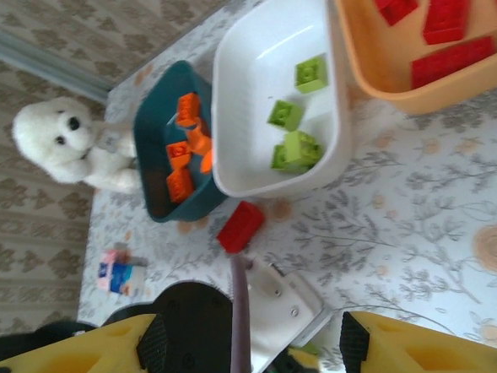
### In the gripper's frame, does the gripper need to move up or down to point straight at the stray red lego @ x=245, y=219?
down

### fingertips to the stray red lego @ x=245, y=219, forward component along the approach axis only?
12 in

